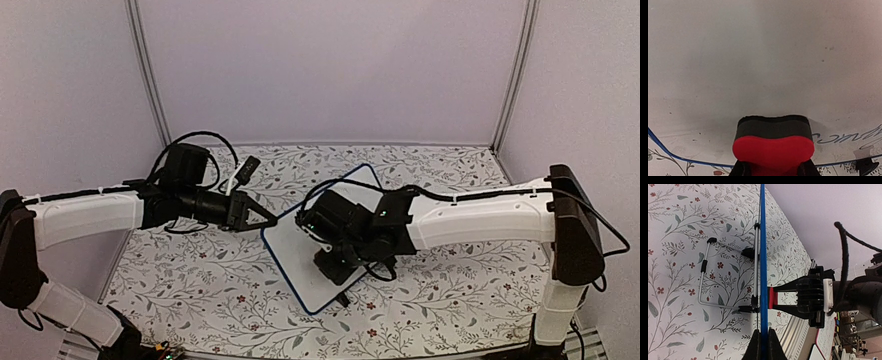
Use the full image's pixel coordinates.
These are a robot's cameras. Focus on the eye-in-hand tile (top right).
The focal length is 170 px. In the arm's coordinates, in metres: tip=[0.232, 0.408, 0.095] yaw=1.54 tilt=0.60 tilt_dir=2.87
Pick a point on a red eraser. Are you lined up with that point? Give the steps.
Red eraser: pixel (773, 140)
Where the gripper would land if it went straight down: (774, 154)
Gap right in the picture ≈ -0.005 m
Gap up in the picture ≈ 0.018 m
Picture right, in the arm's axes = (cos(yaw), sin(yaw)) = (cos(1.54), sin(1.54)) = (0.031, 1.000)
Picture up, in the arm's axes = (-sin(yaw), cos(yaw)) = (-1.000, 0.031)
Move = gap right · picture right + gap up · picture up = -0.005 · (0.031, 1.000) + 0.018 · (-1.000, 0.031) = (-0.018, -0.004) m
New position = tip + move = (0.232, 0.408) + (-0.018, -0.004) = (0.214, 0.404) m
Length of the move = √((-0.018)² + (-0.004)²) = 0.018 m
Lined up (within 0.02 m)? 0.018 < 0.02, so yes
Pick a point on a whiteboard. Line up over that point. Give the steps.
Whiteboard: pixel (771, 38)
Where the gripper would land if it went straight down: (774, 154)
Gap right in the picture ≈ -0.008 m
Gap up in the picture ≈ 0.055 m
Picture right, in the arm's axes = (cos(yaw), sin(yaw)) = (cos(1.54), sin(1.54)) = (0.031, 1.000)
Picture up, in the arm's axes = (-sin(yaw), cos(yaw)) = (-1.000, 0.031)
Move = gap right · picture right + gap up · picture up = -0.008 · (0.031, 1.000) + 0.055 · (-1.000, 0.031) = (-0.055, -0.006) m
New position = tip + move = (0.232, 0.408) + (-0.055, -0.006) = (0.177, 0.402) m
Length of the move = √((-0.055)² + (-0.006)²) = 0.055 m
Lined up before moving (within 0.02 m)? 0.055 ≥ 0.02, so no
